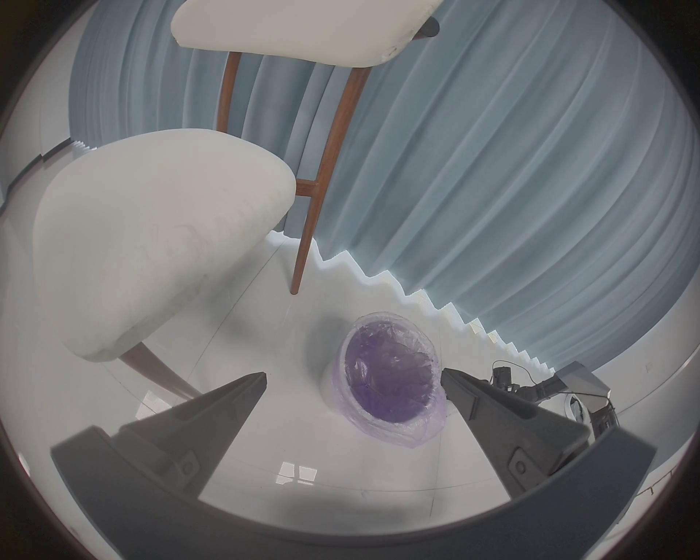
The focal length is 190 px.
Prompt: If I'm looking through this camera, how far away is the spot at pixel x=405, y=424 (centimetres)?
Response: 28.0 centimetres.

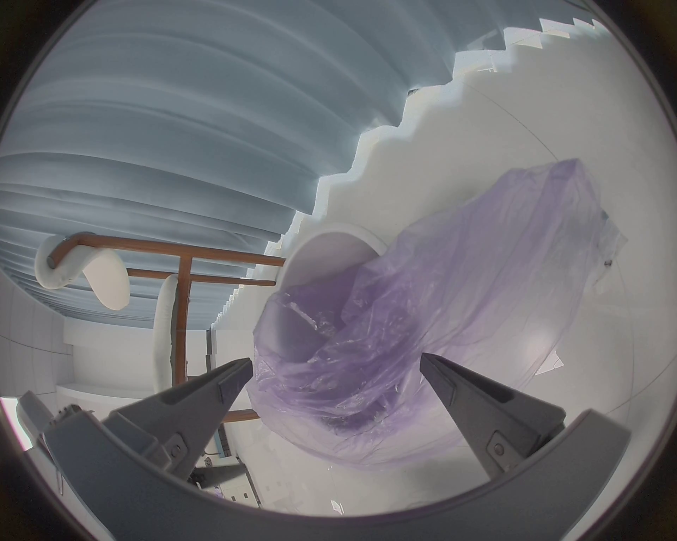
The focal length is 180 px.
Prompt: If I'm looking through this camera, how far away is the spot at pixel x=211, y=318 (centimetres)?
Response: 176.8 centimetres.

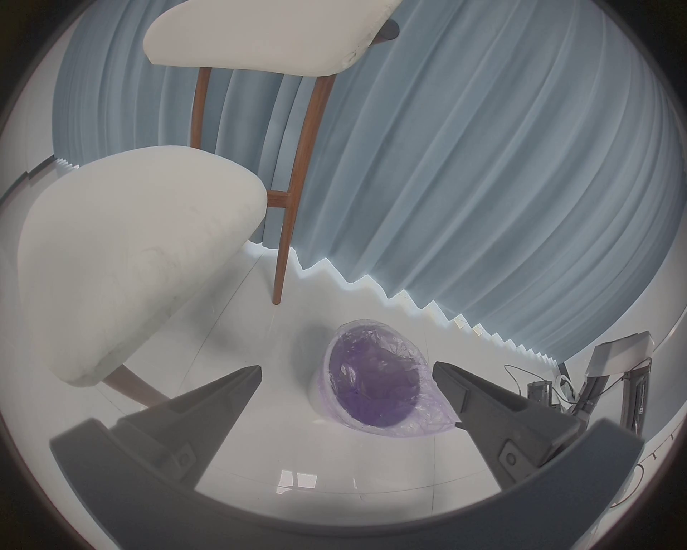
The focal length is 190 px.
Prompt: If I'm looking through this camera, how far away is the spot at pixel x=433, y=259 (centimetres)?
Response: 71.8 centimetres.

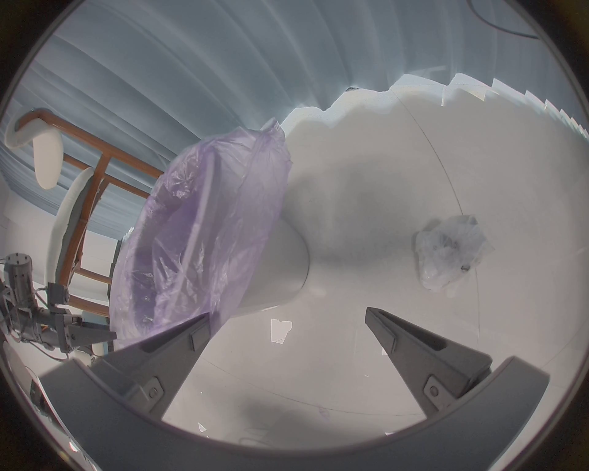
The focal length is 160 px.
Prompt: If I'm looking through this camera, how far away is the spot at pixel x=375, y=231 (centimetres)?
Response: 26.1 centimetres.

